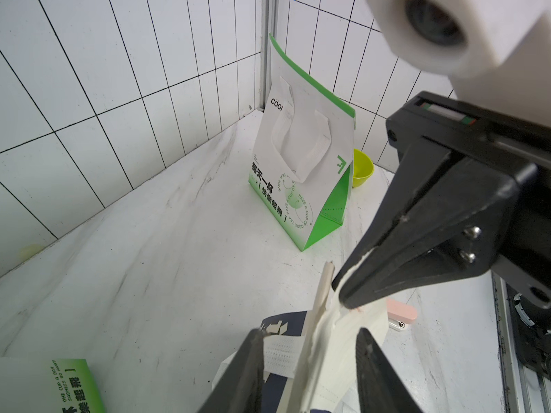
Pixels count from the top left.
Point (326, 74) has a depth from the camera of 63 cm.
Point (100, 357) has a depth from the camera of 31 cm.
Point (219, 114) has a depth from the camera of 63 cm.
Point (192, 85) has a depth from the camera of 52 cm.
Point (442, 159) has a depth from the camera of 10 cm.
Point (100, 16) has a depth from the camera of 35 cm.
